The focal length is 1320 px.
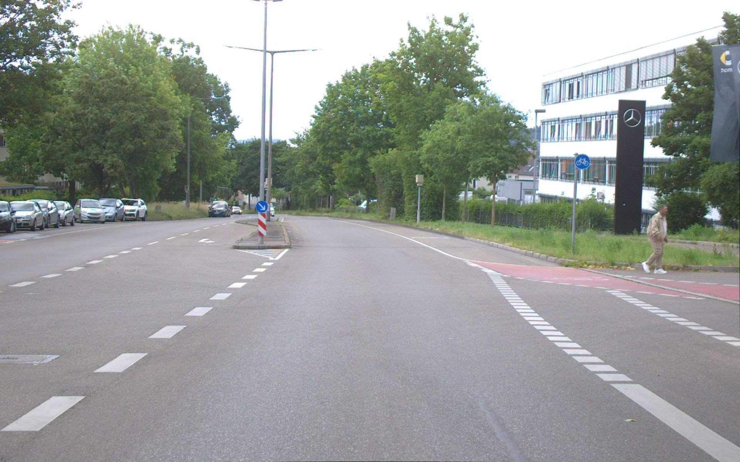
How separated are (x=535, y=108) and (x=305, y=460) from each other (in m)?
52.0

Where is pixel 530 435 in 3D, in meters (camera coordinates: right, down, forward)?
(1.05, 1.34, 8.52)

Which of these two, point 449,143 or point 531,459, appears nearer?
point 531,459

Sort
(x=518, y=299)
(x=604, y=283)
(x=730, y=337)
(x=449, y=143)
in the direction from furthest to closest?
(x=449, y=143)
(x=604, y=283)
(x=518, y=299)
(x=730, y=337)

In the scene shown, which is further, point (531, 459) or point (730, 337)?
point (730, 337)

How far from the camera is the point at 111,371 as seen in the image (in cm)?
1158

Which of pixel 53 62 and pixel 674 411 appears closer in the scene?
pixel 674 411

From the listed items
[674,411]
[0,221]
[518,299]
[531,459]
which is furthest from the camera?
[0,221]

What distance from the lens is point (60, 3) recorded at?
56131 millimetres

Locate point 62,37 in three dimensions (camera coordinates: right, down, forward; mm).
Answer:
(-13368, -8198, 57826)

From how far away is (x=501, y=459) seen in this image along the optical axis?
789cm

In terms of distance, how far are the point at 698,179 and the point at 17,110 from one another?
31561 millimetres

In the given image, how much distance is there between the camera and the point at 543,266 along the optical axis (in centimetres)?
3244

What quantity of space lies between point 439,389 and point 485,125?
49.6 m

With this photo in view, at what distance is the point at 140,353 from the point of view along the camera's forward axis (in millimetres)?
13071

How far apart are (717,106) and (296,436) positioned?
5157 centimetres

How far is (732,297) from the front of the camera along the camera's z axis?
22217 millimetres

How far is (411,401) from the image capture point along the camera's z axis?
10.0m

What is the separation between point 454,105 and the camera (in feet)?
262

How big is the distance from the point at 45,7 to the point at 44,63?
2.83m

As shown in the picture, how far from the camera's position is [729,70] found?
48553 mm

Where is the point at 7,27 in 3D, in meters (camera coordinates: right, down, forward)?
(-15.06, -8.27, 55.29)

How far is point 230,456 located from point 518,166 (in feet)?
171
